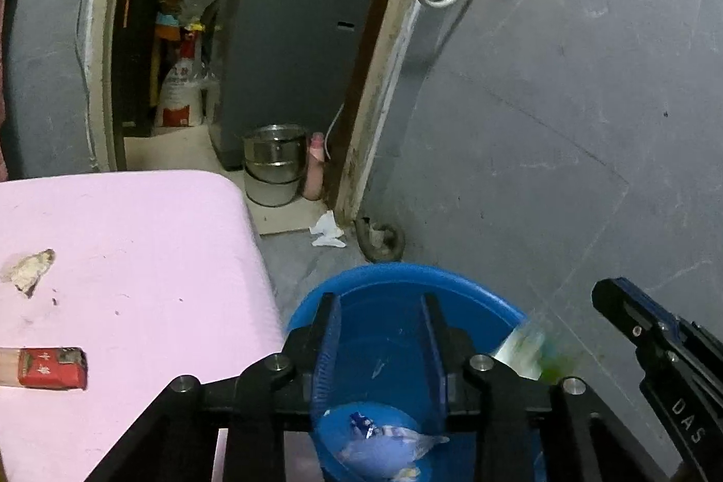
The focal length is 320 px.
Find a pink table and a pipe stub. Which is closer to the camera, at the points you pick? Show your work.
Pink table: pixel (132, 255), depth ≈ 16.3 cm
Pipe stub: pixel (382, 240), depth ≈ 98.4 cm
Comparison: 16.3 < 98.4
Answer: pink table
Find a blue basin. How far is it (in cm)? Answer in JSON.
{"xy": [406, 286], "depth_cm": 34.8}
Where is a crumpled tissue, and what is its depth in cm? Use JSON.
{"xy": [326, 230], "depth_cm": 99.2}
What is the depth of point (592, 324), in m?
0.482
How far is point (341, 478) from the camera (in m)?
0.146
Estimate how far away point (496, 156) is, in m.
0.655
